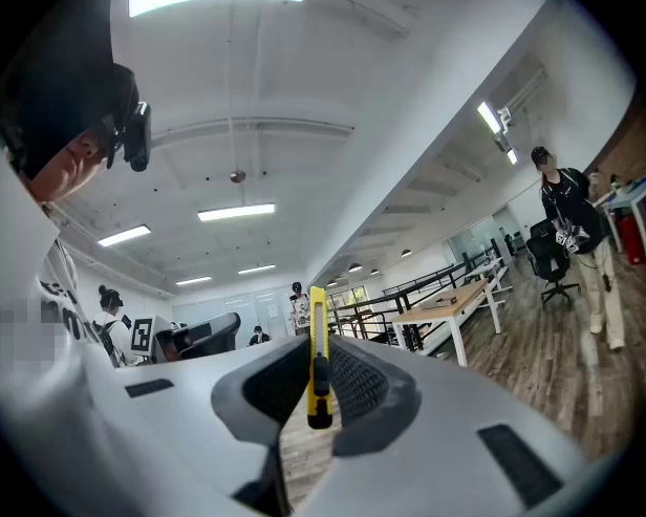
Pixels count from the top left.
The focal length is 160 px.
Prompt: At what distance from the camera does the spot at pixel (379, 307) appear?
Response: around 949.9 cm

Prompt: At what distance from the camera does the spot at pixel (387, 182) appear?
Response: around 174.1 cm

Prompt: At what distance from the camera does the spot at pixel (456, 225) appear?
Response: around 536.2 cm

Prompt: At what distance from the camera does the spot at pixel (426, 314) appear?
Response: around 136.6 cm

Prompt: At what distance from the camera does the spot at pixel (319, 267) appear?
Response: around 461.6 cm

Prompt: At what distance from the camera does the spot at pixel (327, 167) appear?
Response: around 289.1 cm

